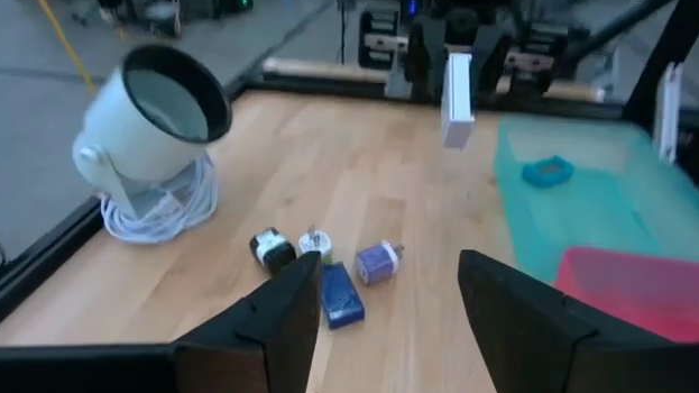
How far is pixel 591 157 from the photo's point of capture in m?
0.52

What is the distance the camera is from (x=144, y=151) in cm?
34.1

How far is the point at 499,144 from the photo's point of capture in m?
0.50

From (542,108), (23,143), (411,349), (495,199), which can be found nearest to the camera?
(411,349)

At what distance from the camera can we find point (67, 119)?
2449 millimetres

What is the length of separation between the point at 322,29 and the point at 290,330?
4287mm

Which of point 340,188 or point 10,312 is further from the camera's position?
point 340,188

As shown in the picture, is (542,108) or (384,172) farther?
(542,108)

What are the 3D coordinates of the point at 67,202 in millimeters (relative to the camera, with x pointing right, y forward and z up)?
(-1378, 1783, -30)

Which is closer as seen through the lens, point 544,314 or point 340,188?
point 544,314

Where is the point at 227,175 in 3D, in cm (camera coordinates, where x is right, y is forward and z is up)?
(-17.1, 51.2, 2.9)

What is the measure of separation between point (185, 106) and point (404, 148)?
0.31m

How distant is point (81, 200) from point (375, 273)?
197.5 cm

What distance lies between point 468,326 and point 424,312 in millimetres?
41

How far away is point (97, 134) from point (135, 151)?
42 mm

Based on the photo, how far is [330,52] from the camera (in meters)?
3.39

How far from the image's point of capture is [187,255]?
15.62 inches

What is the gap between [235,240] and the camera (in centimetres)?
41.5

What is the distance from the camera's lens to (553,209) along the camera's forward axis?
0.46 meters

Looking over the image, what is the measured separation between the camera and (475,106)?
26.13 inches

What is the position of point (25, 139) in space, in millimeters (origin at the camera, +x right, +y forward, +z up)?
(-1995, 2250, 349)

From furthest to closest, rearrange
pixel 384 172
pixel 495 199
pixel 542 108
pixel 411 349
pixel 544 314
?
pixel 542 108
pixel 384 172
pixel 495 199
pixel 411 349
pixel 544 314

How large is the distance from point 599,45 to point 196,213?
0.65 meters
